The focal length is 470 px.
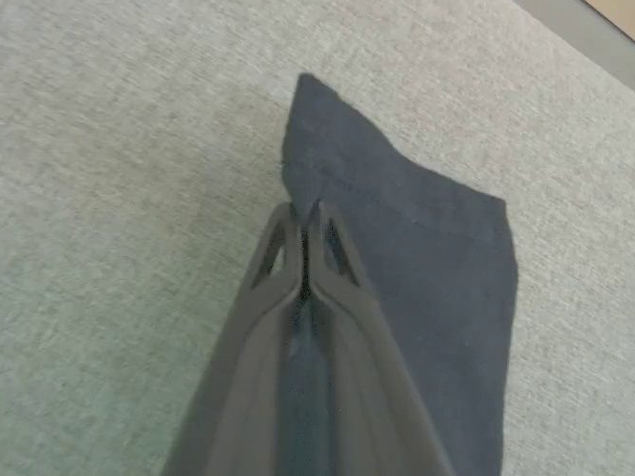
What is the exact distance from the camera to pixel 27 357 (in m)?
0.135

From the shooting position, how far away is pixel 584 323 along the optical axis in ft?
0.635

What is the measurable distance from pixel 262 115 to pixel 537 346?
0.133 metres

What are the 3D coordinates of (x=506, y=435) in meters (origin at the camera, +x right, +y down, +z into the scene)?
(0.066, 0.069, 0.177)

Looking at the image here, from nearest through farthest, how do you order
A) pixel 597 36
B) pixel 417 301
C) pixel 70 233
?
pixel 70 233 → pixel 417 301 → pixel 597 36

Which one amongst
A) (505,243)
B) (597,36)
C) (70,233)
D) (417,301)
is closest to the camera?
(70,233)

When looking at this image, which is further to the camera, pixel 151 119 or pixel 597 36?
pixel 597 36

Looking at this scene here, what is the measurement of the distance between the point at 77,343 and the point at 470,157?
0.154 meters

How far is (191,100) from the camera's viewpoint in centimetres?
15.8

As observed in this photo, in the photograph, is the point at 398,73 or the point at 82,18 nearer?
the point at 82,18

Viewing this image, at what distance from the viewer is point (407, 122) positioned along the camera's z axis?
0.181m

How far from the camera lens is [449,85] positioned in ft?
0.624

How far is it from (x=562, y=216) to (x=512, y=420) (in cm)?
8.2

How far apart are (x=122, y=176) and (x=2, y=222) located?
0.124 feet

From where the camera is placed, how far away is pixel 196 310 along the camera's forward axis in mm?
150

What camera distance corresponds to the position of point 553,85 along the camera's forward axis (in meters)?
0.209

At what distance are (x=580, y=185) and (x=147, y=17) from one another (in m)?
0.186

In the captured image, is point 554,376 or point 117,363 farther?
point 554,376

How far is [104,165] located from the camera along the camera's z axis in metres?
0.146

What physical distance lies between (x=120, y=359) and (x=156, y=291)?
0.073 feet

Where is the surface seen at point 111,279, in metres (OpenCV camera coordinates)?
(-0.064, 0.013, 0.143)

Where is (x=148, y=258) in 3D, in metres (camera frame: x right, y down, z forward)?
(-0.053, 0.006, 0.147)

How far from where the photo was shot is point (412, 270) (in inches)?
6.50
